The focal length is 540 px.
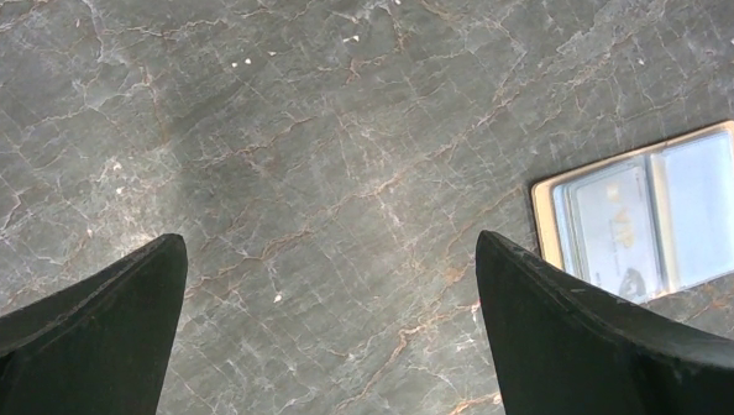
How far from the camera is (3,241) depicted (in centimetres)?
26.0

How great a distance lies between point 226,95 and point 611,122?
9.42 inches

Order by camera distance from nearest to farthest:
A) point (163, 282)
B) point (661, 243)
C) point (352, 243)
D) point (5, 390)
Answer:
1. point (5, 390)
2. point (163, 282)
3. point (352, 243)
4. point (661, 243)

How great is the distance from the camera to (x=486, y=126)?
32.2 centimetres

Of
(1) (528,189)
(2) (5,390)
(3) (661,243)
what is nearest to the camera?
(2) (5,390)

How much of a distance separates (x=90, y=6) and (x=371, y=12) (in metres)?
0.145

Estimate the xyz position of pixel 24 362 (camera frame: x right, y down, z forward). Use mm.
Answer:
(-46, 21, 70)

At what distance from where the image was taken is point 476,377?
1.151ft

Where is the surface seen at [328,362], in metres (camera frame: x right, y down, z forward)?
(-0.024, 0.091, 0.321)

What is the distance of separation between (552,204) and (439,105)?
0.311 feet

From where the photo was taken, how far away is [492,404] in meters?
0.358

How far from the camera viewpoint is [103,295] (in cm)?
9.5

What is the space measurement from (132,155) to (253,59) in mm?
81

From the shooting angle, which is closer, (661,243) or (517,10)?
(517,10)

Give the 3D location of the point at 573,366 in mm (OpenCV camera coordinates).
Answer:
(34, 26, 91)

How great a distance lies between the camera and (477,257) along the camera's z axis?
15.0 centimetres

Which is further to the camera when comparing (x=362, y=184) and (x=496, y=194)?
(x=496, y=194)

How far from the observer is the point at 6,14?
0.794ft

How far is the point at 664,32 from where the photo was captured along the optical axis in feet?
1.131

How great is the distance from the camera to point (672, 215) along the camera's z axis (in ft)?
1.187

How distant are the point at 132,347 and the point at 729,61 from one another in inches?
15.96

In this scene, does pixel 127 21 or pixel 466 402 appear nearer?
pixel 127 21
